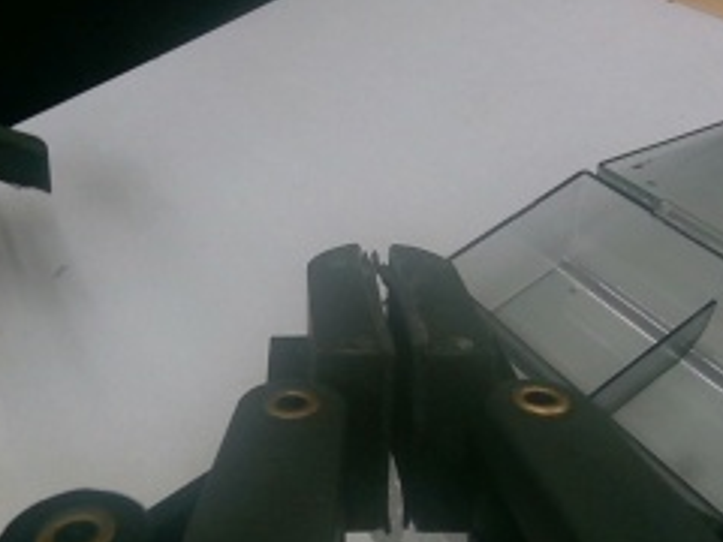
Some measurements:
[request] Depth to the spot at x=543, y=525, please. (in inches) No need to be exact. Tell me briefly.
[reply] About 2 inches from the camera.
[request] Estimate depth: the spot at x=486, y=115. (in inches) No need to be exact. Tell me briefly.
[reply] Close to 14 inches.
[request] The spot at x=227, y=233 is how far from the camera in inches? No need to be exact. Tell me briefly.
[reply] About 13 inches.
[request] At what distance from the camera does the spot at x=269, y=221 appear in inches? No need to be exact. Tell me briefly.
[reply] 13 inches.
